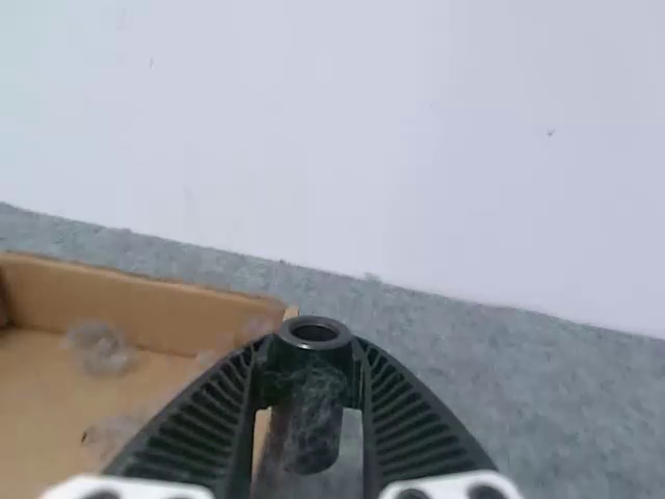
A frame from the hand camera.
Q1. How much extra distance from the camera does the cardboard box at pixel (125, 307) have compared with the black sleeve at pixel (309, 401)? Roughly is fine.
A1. Approx. 14 cm.

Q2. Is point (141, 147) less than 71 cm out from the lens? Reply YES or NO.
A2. YES.

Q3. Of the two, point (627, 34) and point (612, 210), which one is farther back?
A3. Point (612, 210).

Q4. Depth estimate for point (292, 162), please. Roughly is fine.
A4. Approx. 35 cm.

